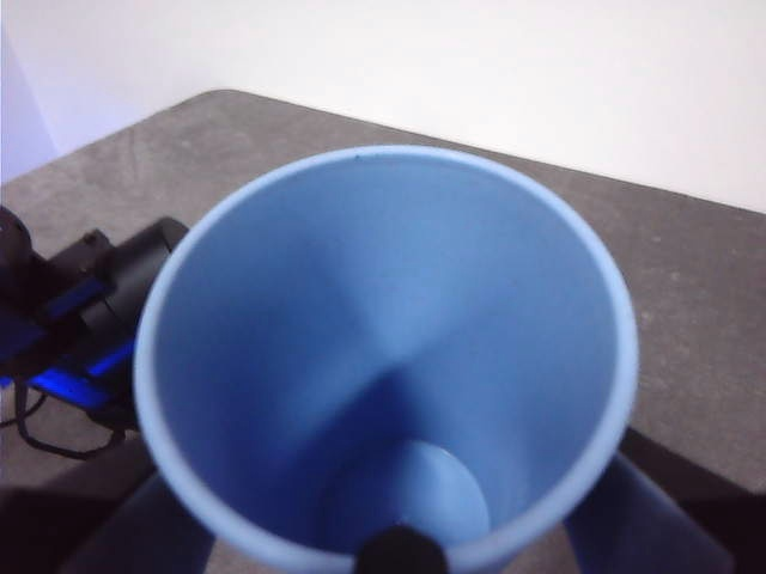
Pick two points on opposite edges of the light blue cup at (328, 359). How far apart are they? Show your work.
Real span ≈ 7.1 cm
Opposite edges: (135, 359), (637, 359)
Span in the image = 637 - 135 = 502 px
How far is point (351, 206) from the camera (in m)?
0.112
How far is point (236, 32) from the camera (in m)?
0.957
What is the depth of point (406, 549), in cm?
6.0
